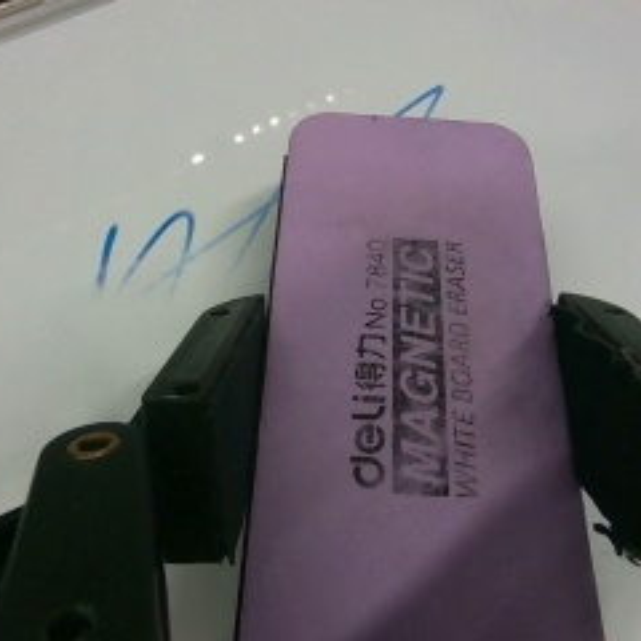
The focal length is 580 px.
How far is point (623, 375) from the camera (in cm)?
7.3
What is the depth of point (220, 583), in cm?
10.2
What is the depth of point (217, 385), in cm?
7.1
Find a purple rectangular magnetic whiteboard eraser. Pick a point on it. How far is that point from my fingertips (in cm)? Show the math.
Where the fingertips would meet: pixel (404, 359), depth ≈ 11.4 cm
Purple rectangular magnetic whiteboard eraser: pixel (420, 530), depth ≈ 7.7 cm
Ahead = object depth - fingertip depth = 7.7 - 11.4 = -3.7 cm
Right of the fingertips ≈ -0.1 cm
Down from the fingertips ≈ 2.0 cm
Distance = √(ahead² + right² + down²) = √((-3.7)² + (-0.1)² + 2.0²) = 4.2 cm
